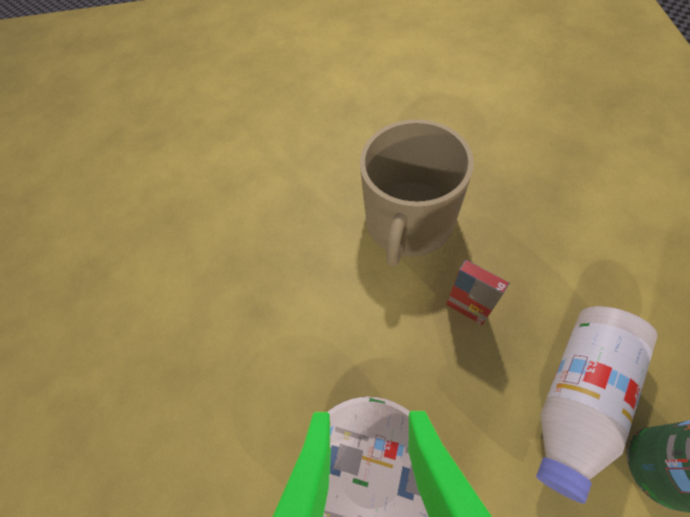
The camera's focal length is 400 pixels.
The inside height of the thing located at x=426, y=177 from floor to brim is 3.1 in.
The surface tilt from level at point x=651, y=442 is 90 deg.
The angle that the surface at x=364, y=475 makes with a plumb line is 90 deg.
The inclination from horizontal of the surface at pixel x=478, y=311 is 90 deg.
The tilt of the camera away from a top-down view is 28 deg.
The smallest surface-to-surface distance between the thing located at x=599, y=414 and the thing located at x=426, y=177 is 4.9 in.
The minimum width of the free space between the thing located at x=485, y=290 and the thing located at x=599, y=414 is 2.4 in.
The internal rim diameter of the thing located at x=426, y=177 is 3.3 in.
